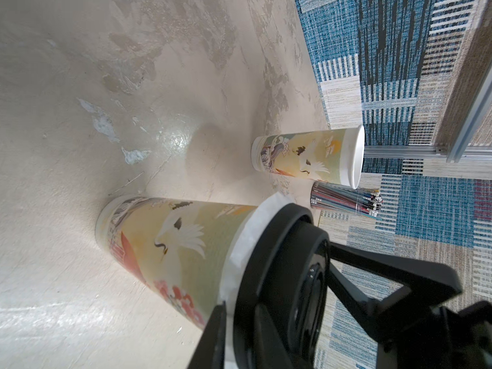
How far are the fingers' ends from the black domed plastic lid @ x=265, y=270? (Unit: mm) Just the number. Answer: 23
